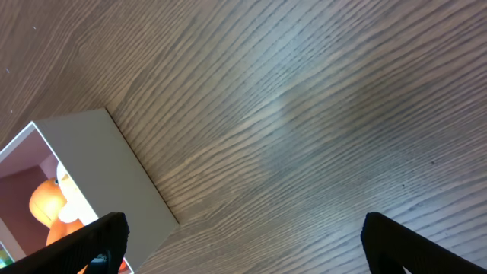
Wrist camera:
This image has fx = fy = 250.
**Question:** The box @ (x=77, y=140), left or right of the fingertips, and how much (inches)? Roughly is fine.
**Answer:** 7 inches left

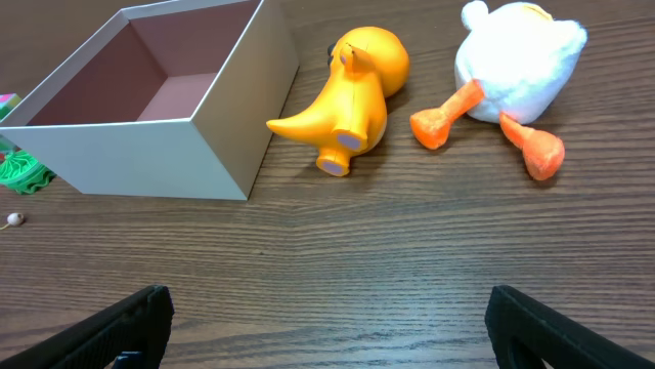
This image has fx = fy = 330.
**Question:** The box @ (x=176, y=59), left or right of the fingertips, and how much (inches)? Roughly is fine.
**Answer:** 7 inches left

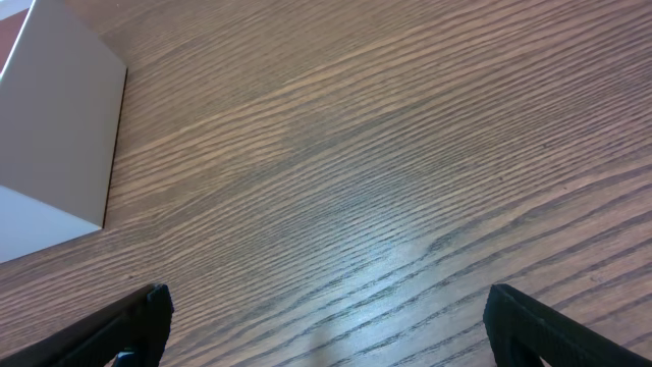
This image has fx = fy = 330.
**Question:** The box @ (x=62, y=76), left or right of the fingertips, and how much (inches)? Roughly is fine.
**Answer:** 8 inches left

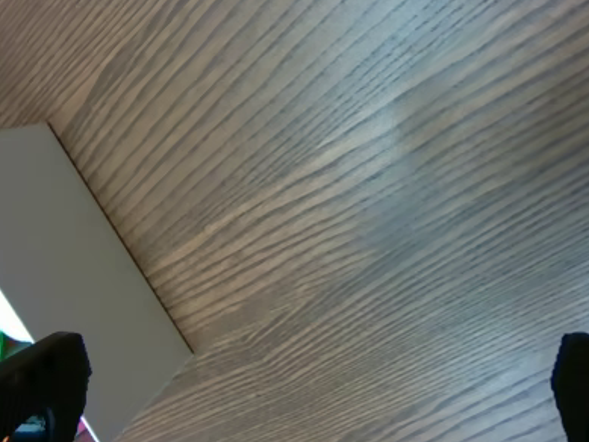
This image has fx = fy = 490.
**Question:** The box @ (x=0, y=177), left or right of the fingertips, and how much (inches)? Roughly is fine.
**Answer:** 7 inches left

